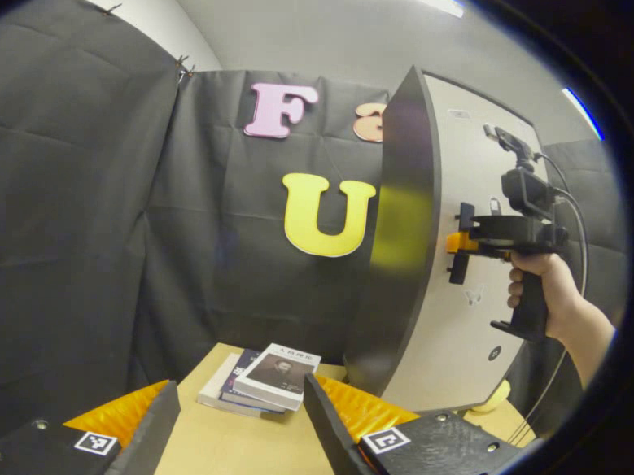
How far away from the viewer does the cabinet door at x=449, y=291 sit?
Approximately 0.439 m.
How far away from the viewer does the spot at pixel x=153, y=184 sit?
Approximately 0.878 m.
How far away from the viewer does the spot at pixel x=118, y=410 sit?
Approximately 0.068 m.
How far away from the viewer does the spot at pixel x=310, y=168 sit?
Approximately 1.021 m.
